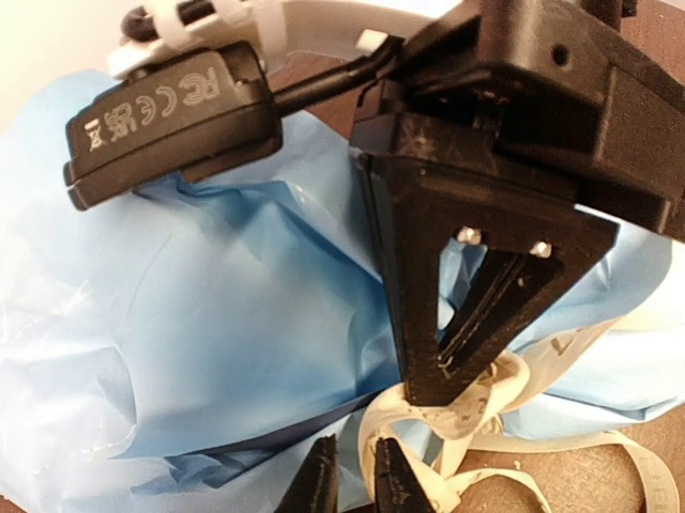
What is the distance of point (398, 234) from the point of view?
0.230 ft

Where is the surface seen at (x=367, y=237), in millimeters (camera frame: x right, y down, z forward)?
(5, -9, 111)

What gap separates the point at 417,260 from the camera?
0.245 ft

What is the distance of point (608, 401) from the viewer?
98 mm

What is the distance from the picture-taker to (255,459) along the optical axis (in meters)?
0.118

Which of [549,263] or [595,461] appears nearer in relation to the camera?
[549,263]

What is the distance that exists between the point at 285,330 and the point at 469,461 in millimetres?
103

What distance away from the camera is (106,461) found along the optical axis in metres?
0.119

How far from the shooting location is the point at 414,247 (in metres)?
0.072

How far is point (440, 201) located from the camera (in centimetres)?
6.6

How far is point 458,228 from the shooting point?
71mm

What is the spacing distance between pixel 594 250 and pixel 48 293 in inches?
7.78

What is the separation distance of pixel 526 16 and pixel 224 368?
0.129 meters

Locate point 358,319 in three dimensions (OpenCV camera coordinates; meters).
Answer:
(0.002, 0.019, 0.134)

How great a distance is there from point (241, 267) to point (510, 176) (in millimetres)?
82

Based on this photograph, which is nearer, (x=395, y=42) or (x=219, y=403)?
(x=395, y=42)

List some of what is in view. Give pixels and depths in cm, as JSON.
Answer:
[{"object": "paper", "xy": [214, 322], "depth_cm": 11.3}]

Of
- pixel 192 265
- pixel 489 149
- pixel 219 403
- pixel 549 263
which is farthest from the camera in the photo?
pixel 219 403
